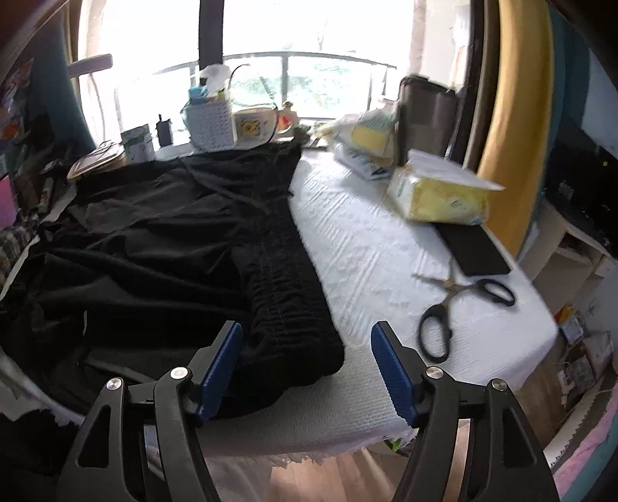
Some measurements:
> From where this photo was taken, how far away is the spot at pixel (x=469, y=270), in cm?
Close to 18.8 centimeters.
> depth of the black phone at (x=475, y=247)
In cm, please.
20.7 centimeters or so.
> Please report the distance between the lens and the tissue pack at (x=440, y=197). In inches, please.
About 8.3 inches.
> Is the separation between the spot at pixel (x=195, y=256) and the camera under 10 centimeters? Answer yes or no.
No.
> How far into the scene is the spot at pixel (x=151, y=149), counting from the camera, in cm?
I'd estimate 39.1 centimeters.
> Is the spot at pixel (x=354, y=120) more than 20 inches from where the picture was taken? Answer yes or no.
No.
